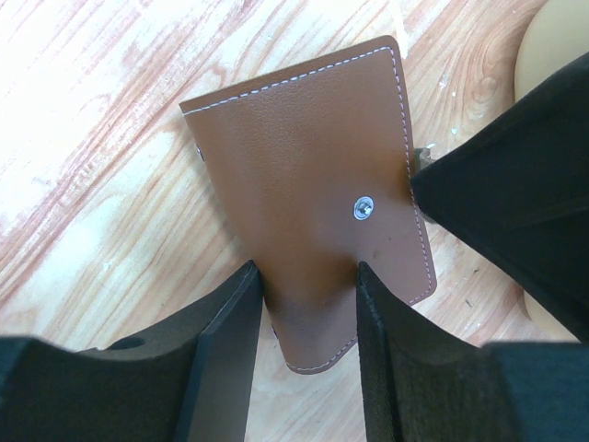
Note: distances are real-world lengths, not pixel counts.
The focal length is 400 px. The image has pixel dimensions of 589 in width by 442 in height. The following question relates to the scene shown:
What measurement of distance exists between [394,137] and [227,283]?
7.3cm

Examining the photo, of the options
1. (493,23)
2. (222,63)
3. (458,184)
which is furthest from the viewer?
(493,23)

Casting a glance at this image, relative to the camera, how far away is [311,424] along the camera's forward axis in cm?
18.7

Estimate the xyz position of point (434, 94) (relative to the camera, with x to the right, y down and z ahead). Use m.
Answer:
(0.061, -0.055, 0.167)

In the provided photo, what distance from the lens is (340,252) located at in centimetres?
13.9

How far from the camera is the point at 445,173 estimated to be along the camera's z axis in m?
0.114

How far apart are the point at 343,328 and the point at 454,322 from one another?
0.282 ft

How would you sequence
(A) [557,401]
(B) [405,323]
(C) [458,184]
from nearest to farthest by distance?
(A) [557,401]
(B) [405,323]
(C) [458,184]

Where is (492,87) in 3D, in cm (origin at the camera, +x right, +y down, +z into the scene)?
(9.2, -6.2, 17.6)

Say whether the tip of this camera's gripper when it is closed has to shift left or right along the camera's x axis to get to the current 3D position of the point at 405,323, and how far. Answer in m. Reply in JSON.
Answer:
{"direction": "right", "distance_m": 0.019}

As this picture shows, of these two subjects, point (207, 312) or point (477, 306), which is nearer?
point (207, 312)

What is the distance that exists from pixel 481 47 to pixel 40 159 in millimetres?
177

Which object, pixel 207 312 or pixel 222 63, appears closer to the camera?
pixel 207 312

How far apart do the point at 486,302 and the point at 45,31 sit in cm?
22.2

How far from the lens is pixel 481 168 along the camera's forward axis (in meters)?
0.102

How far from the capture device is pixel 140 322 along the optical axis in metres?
0.148

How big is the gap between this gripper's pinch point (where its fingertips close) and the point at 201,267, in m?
0.039

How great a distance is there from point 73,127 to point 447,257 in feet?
0.542

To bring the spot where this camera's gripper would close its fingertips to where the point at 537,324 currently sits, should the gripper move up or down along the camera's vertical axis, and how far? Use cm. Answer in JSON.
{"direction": "down", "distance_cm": 3.9}

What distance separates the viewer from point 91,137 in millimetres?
128

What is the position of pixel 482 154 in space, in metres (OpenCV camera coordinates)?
(0.049, -0.017, 0.100)

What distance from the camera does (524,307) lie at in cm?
22.1

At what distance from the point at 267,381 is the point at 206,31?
139mm

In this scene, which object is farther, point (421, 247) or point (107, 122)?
point (421, 247)

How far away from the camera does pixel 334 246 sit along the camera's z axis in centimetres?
13.8

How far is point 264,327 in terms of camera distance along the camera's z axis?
0.544ft

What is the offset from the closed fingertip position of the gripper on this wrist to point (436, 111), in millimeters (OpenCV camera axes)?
(58, -67, 20)
